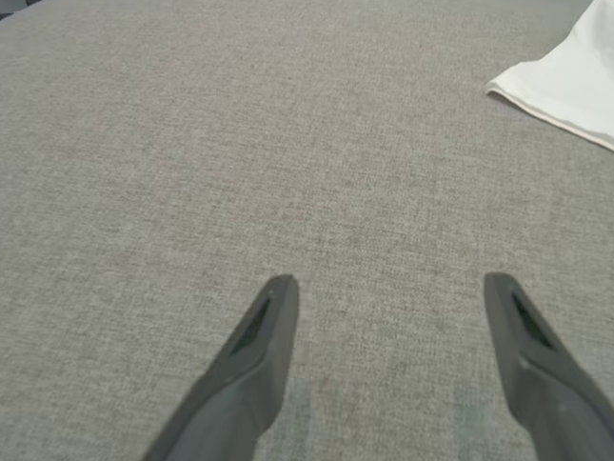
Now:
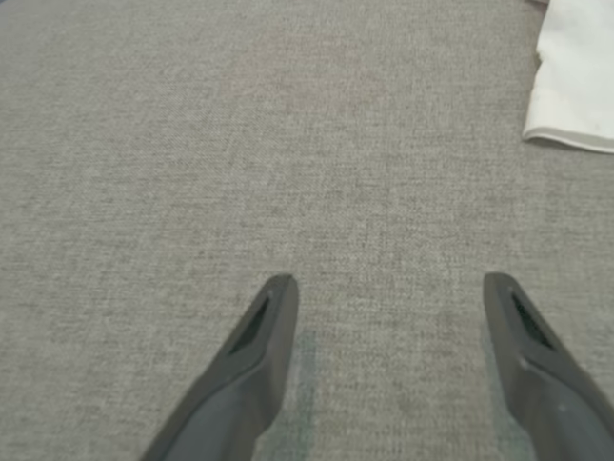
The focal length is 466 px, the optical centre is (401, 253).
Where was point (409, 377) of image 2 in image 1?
[444, 308]
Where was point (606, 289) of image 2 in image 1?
[588, 271]
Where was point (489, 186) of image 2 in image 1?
[510, 190]
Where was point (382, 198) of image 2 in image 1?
[430, 187]
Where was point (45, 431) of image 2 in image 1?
[168, 311]
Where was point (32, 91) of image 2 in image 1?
[139, 63]
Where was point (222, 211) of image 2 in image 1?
[306, 178]
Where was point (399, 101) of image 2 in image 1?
[445, 119]
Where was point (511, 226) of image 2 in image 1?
[524, 220]
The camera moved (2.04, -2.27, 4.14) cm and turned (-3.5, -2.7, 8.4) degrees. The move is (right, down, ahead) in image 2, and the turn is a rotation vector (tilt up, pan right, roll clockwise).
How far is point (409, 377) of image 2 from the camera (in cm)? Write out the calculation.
Same point in image 1: (444, 308)
Lens distortion: small
With the camera's turn undone = (444, 308) rotated by (3.5, 2.7, -8.4) degrees = (471, 271)
Parallax in y = 271 - 377 = -106 px
Pixels from centre = 271 - 253 = 18 px
Depth = (focal length × move down - pixels from centre × move ahead) / parallax = (466 × (-2.27) - 18 × 4.14) / (-106) = (-1057.82 - 74.52) / (-106) = -1132.34 / (-106) = 10.7 cm
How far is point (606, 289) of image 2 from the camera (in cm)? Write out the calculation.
Same point in image 1: (588, 271)
Lens distortion: small
With the camera's turn undone = (588, 271) rotated by (3.5, 2.7, -8.4) degrees = (613, 213)
Parallax in y = 213 - 289 = -76 px
Pixels from centre = 213 - 253 = -40 px
Depth = (focal length × move down - pixels from centre × move ahead) / parallax = (466 × (-2.27) - (-40) × 4.14) / (-76) = (-1057.82 - (-165.6)) / (-76) = -892.22 / (-76) = 11.7 cm
